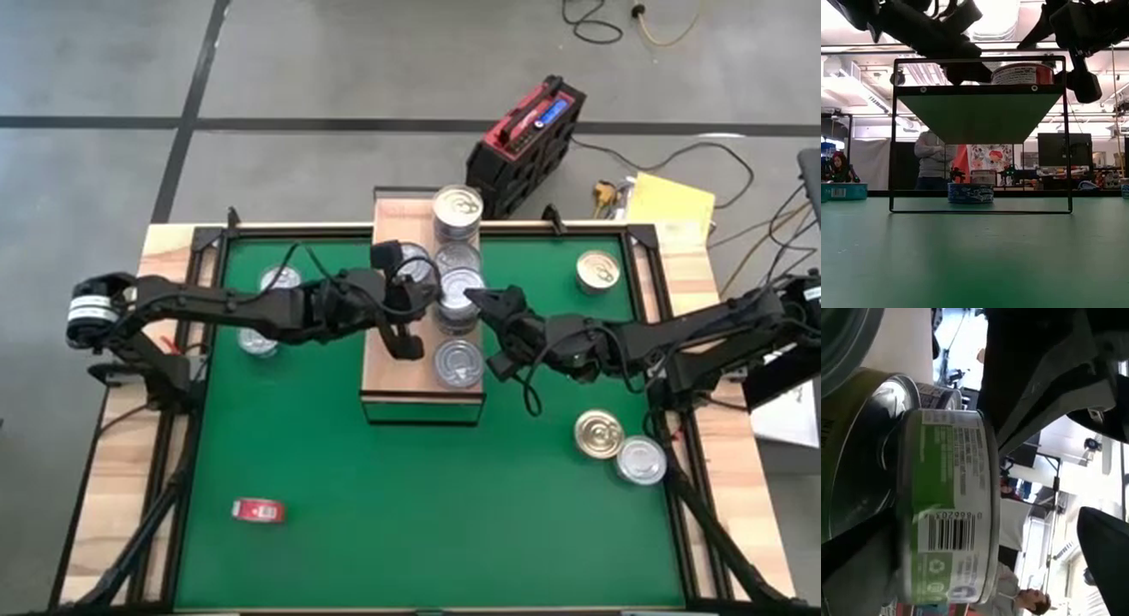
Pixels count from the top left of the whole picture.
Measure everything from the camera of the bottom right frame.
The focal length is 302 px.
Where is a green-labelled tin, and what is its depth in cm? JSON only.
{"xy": [946, 507], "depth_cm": 9.2}
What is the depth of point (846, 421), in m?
0.097
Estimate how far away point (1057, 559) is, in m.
4.291
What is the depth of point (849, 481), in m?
0.103
